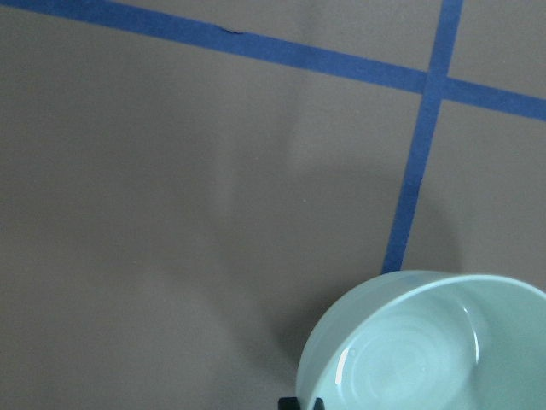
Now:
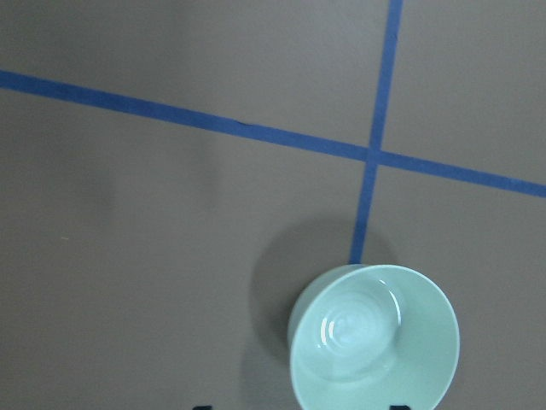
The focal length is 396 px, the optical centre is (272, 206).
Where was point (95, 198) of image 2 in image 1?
out of view
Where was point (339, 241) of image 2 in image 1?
[376, 216]
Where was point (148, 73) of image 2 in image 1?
out of view
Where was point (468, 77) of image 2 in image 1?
out of view
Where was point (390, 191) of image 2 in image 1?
[458, 141]
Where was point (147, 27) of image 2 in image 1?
out of view
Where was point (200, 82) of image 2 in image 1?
out of view
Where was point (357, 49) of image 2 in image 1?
out of view
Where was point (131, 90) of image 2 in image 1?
out of view
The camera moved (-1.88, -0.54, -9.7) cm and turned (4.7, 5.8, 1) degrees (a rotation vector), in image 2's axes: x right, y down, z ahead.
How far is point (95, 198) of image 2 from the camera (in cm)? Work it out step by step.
In image 1: out of view, so can't triangulate
Depth by eye ~ 25.9 cm
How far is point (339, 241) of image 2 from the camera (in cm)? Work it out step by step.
In image 1: (376, 216)
Lens distortion: small
Without the rotation = (376, 216) rotated by (-4.7, -5.8, -1) degrees = (335, 247)
Parallax in y = 247 - 241 = 6 px, too small to triangulate
Depth by eye ~ 29.9 cm
